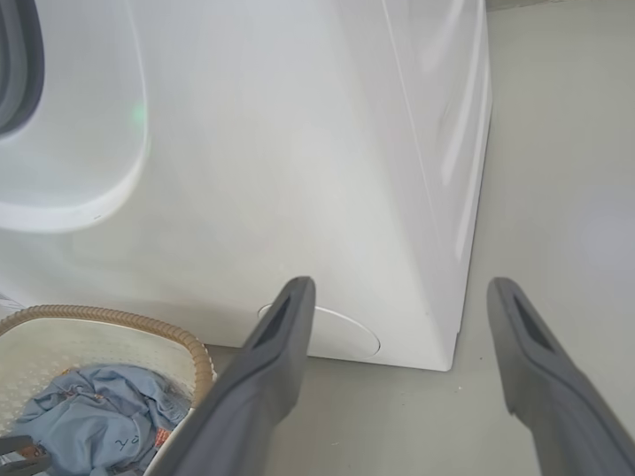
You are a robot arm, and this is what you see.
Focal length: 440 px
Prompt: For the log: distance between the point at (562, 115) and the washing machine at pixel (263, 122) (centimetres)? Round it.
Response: 50 centimetres

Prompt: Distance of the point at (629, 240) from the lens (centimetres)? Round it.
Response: 39 centimetres

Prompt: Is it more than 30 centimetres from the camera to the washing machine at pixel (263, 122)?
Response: nope

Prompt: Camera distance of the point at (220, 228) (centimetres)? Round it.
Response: 28 centimetres

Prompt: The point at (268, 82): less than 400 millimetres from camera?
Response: yep

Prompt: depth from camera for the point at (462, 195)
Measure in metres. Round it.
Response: 0.39 metres

